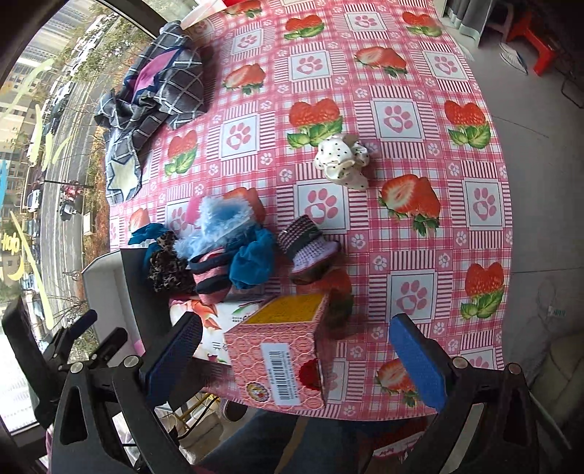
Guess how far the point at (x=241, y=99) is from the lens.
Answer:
12.6 in
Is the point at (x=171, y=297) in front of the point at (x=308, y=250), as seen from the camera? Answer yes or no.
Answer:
no
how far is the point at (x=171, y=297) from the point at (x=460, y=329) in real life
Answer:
17.4 in
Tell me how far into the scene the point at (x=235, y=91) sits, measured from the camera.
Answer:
12.7 in
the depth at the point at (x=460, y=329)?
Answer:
9.9 in
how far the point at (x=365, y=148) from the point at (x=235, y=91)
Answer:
10.3 in
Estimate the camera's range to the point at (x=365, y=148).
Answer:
10.1 in
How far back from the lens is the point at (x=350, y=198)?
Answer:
11.3 in
